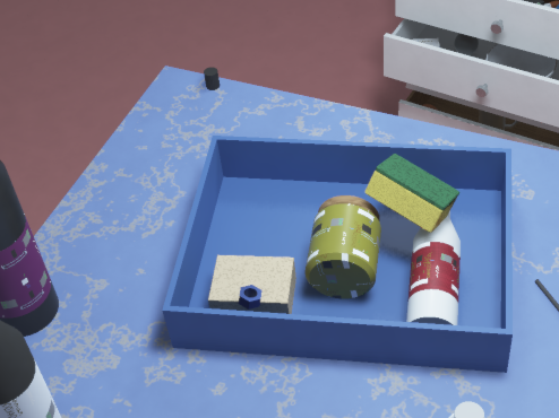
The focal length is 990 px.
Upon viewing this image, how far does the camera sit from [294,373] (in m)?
1.17

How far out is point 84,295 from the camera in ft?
4.18

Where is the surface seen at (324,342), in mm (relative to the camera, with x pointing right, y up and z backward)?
(52, -156, -1151)

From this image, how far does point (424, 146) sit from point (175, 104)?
1.373ft

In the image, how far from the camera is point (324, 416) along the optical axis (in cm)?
112.2

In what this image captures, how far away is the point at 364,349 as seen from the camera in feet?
3.77

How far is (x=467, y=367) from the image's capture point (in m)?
1.15

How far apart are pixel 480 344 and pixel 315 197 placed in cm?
34.9

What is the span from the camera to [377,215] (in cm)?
124.7

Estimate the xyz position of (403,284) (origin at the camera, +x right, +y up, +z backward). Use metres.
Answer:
(0.156, -0.095, -1.240)

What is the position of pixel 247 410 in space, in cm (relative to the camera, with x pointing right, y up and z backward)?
(-3.7, -23.2, -113.6)

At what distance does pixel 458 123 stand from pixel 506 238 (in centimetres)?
124.3

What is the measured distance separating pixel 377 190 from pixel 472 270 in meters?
0.16

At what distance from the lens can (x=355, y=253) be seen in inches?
46.21

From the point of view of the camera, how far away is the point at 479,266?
1250 millimetres

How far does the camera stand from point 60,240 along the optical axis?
134.6 centimetres

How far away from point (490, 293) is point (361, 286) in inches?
6.41
